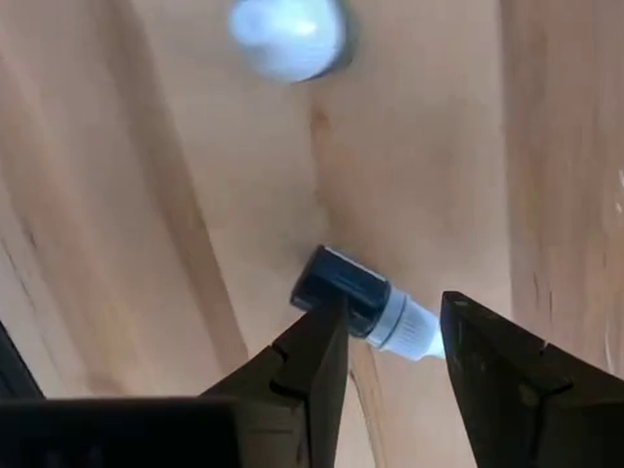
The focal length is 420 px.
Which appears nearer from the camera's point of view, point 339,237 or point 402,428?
point 339,237

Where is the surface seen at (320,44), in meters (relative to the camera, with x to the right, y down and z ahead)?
(0.002, -0.033, 0.073)

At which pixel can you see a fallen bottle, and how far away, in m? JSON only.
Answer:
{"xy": [365, 308], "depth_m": 0.110}

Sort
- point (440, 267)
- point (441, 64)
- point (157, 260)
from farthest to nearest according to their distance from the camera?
point (157, 260) → point (440, 267) → point (441, 64)

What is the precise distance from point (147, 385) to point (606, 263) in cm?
16.4

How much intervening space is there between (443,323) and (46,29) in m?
0.129

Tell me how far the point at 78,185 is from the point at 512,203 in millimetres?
129

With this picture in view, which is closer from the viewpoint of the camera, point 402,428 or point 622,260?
point 622,260

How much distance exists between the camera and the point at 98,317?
0.525 ft

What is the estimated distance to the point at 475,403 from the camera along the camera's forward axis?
0.079m

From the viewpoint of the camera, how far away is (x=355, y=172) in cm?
11.5

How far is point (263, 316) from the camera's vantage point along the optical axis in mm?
142

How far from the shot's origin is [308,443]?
0.203ft

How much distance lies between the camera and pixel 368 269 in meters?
0.119

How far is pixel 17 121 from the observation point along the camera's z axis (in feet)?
0.441

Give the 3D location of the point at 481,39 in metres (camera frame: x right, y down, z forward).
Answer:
(0.040, -0.046, 0.095)

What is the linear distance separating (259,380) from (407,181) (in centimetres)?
6.9

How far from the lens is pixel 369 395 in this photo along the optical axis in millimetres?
146
